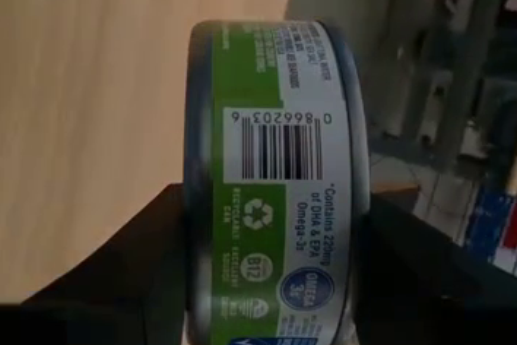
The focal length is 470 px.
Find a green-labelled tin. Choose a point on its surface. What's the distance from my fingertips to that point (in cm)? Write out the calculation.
Where the fingertips would meet: pixel (256, 198), depth ≈ 10.9 cm
Green-labelled tin: pixel (276, 165), depth ≈ 8.0 cm
Ahead = object depth - fingertip depth = 8.0 - 10.9 = -2.9 cm
Right of the fingertips ≈ 0.1 cm
Down from the fingertips ≈ -1.0 cm
Distance = √(ahead² + right² + down²) = √((-2.9)² + 0.1² + (-1.0)²) = 3.1 cm
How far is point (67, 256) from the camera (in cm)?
22.2
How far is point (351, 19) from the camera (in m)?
2.147
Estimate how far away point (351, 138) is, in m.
0.083
